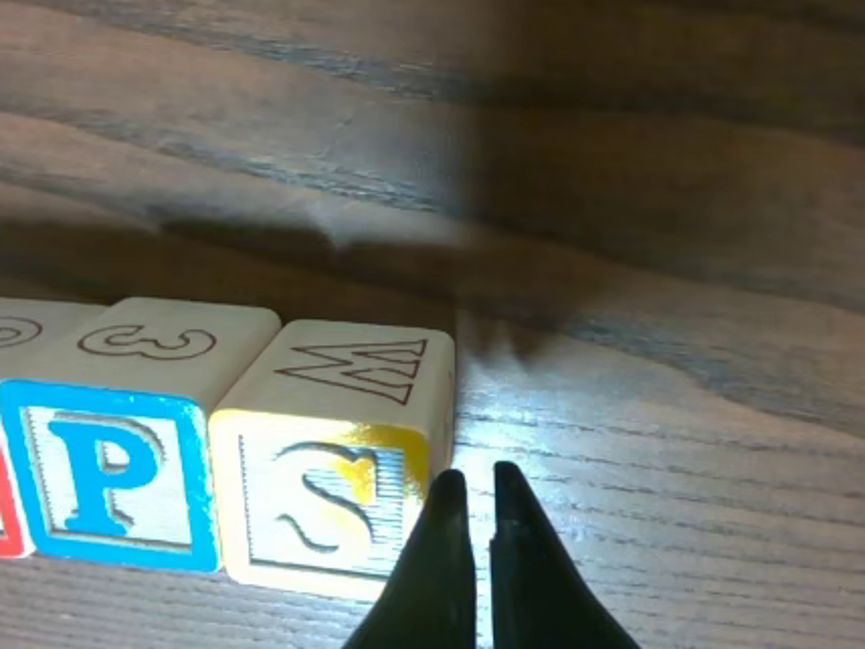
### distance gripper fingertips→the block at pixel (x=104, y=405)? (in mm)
About 52 mm

